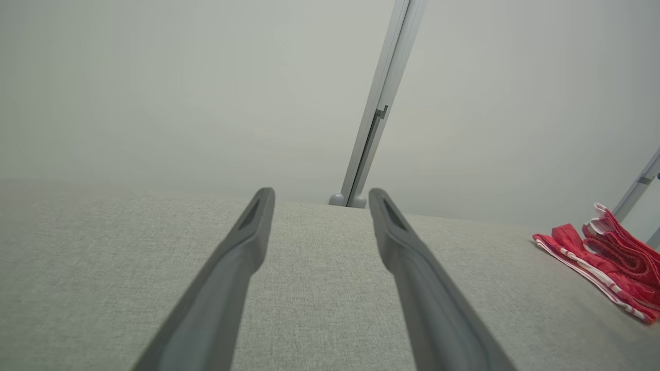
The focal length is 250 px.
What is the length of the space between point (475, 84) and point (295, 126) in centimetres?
47.7

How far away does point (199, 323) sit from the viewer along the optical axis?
0.054m

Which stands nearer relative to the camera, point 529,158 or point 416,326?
point 416,326

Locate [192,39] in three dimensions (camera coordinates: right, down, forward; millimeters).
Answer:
(-282, -285, 514)

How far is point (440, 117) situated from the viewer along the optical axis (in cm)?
67.3

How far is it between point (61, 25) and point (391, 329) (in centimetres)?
76.7

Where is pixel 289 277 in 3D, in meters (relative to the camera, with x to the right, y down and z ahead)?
(-0.039, 0.098, 0.246)

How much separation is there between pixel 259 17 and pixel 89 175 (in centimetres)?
55.5

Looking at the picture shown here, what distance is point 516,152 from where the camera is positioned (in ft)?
2.473

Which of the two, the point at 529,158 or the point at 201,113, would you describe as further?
the point at 529,158

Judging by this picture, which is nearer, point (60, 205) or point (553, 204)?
point (60, 205)

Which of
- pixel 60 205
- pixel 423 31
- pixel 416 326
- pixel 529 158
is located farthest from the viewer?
pixel 529 158

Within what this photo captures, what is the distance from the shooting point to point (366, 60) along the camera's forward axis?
22.92 inches

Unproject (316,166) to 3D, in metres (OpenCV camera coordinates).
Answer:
(-0.034, -0.028, 0.679)

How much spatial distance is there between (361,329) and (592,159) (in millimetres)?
1052

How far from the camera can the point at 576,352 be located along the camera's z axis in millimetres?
234

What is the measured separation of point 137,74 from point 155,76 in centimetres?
3.6

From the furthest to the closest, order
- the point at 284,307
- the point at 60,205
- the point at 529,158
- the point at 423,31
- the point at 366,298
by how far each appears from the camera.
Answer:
the point at 529,158 → the point at 423,31 → the point at 60,205 → the point at 366,298 → the point at 284,307

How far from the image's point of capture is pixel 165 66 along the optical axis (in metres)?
0.526

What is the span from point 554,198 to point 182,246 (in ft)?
3.647

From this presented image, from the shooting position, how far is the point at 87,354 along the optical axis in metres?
0.154

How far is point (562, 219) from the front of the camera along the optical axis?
902 mm

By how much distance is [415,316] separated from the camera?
0.063m
